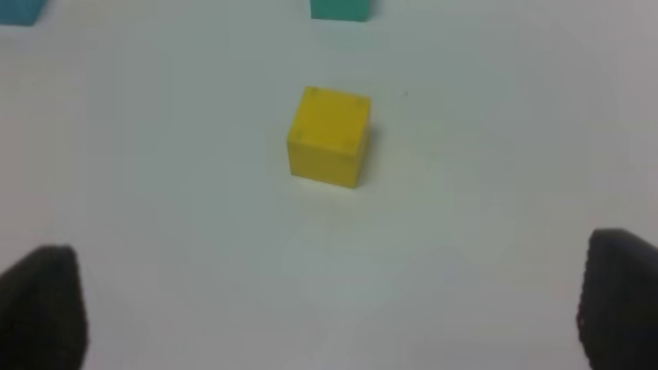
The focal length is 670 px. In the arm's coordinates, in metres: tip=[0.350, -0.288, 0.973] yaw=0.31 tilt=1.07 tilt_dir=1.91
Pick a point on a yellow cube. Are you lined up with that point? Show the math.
Yellow cube: pixel (327, 137)
Spot straight below the gripper: below the picture
Error right in the picture ≈ 0.000 m
Error up in the picture ≈ 0.173 m
Picture right, in the arm's axes = (cos(yaw), sin(yaw)) = (cos(0.31), sin(0.31)) = (0.952, 0.305)
Picture up, in the arm's axes = (-sin(yaw), cos(yaw)) = (-0.305, 0.952)
Move = error right · picture right + error up · picture up = 0.000 · (0.952, 0.305) + 0.173 · (-0.305, 0.952) = (-0.053, 0.165) m
Goal = tip + move = (0.350, -0.288) + (-0.053, 0.165) = (0.297, -0.123) m
Length of the move = √((-0.053)² + 0.165²) = 0.173 m
Lined up (within 0.02 m)? 0.173 ≥ 0.02, so no
